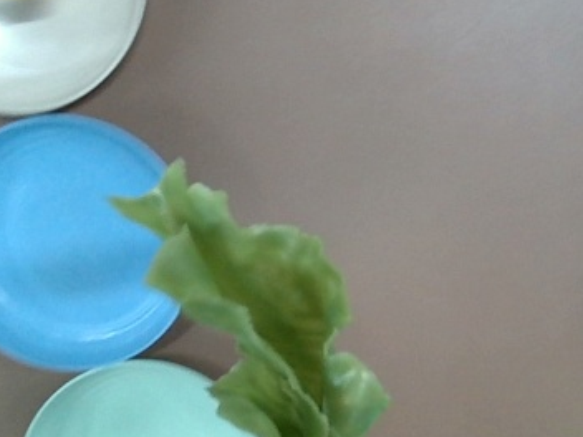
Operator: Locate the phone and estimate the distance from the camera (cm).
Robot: not found
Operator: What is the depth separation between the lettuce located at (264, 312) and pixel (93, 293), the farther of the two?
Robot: 39.0 cm
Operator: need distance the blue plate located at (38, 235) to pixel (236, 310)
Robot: 43.0 cm
